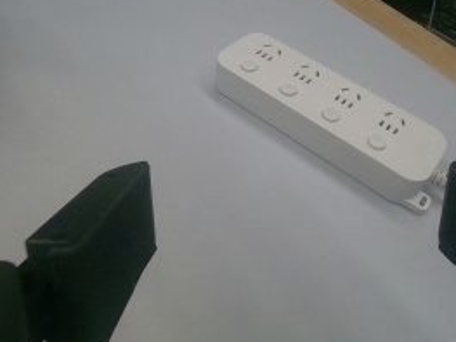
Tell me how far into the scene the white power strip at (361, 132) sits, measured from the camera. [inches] That's 11.4in.
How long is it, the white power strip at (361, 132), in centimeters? around 19.8cm
